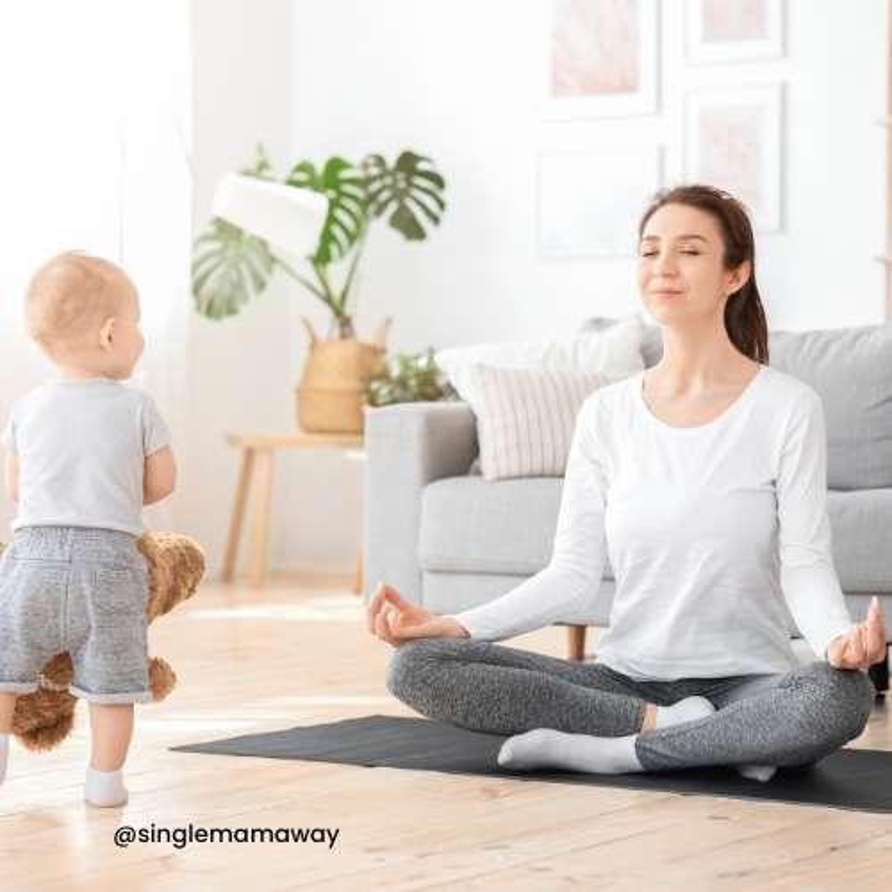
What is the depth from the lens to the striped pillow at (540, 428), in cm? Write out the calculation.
Edge pixels: (466, 379), (615, 379)
Physical size across the view ~ 32.6 cm
Size in pixels = 615 - 466 = 149 px
Focal length ~ 3200 px
Distance = focal length * physical size / size in pixels = 3200 * 32.6 / 149 = 700.1 cm
